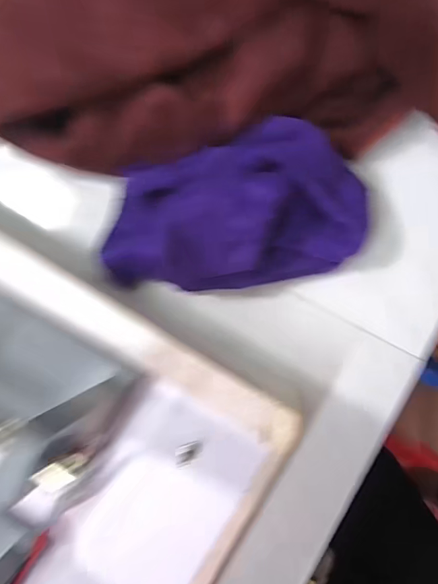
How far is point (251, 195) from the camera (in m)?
0.215
